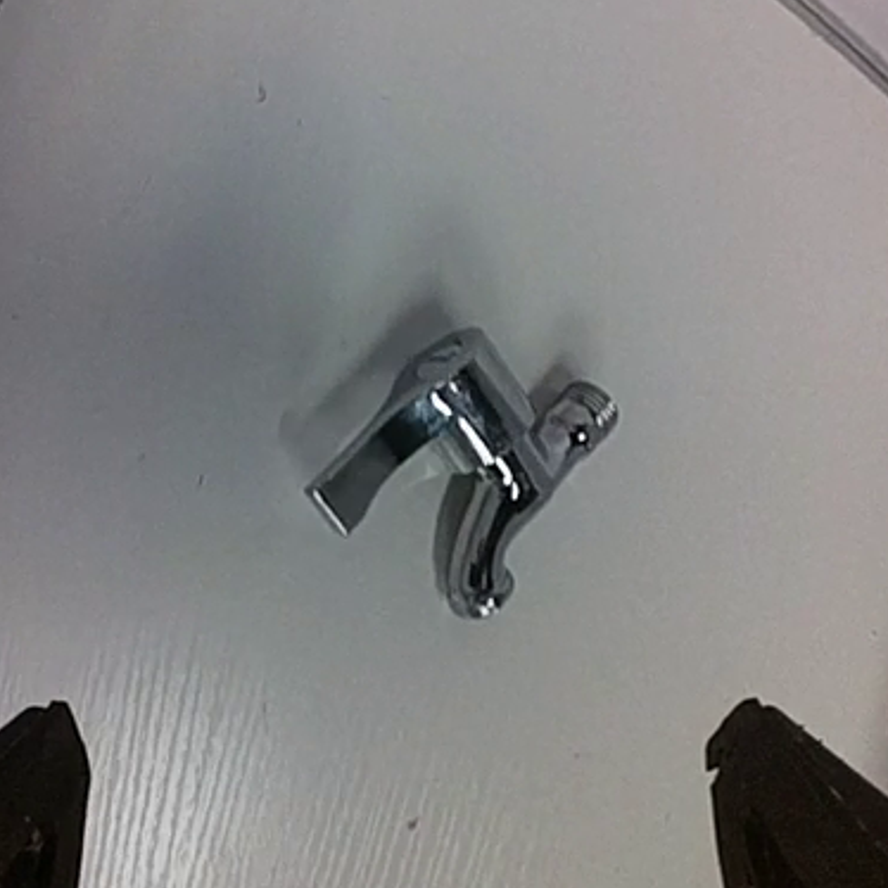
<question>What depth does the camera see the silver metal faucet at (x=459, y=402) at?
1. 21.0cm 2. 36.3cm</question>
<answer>1. 21.0cm</answer>
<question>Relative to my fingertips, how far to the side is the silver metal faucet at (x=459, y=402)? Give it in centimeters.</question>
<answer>1.2cm right</answer>
